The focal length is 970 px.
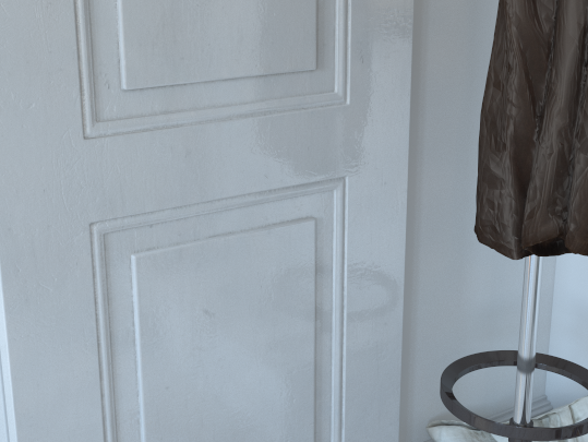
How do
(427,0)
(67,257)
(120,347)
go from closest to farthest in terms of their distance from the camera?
(67,257)
(120,347)
(427,0)

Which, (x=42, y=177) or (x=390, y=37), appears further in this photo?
(x=390, y=37)

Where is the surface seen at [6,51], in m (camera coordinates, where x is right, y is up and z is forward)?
(-0.34, 0.20, 1.15)

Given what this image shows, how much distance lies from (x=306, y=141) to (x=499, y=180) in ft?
0.97

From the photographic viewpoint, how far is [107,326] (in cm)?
132

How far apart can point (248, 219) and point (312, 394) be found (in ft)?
1.09

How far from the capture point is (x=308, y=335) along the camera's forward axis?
1527mm

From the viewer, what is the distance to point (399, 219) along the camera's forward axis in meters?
1.57

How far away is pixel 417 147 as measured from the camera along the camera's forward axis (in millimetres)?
1670

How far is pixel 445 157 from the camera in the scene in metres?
1.71

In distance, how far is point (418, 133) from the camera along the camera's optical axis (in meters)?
1.66

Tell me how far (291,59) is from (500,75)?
0.96ft

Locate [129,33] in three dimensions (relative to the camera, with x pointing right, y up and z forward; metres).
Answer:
(-0.21, 0.24, 1.23)

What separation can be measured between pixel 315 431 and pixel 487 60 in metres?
0.71

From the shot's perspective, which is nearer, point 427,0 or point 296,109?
point 296,109

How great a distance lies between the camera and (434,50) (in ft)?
5.37

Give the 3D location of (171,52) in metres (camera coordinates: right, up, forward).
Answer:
(-0.16, 0.22, 1.27)

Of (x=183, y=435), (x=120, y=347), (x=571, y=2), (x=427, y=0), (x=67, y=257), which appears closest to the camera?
(x=571, y=2)

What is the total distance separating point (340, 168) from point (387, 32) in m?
0.22

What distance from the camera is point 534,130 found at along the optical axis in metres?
1.25

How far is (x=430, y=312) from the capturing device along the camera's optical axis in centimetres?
179

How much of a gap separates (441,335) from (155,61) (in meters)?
0.84
